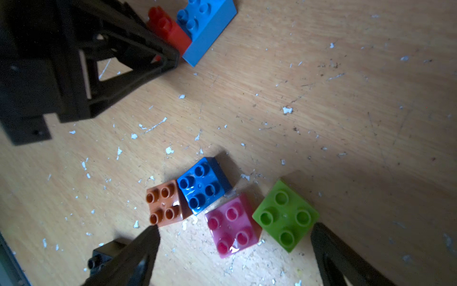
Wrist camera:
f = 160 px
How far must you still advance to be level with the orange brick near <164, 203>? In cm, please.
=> 3.5cm
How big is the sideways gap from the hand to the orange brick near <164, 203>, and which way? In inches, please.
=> 2.2in left
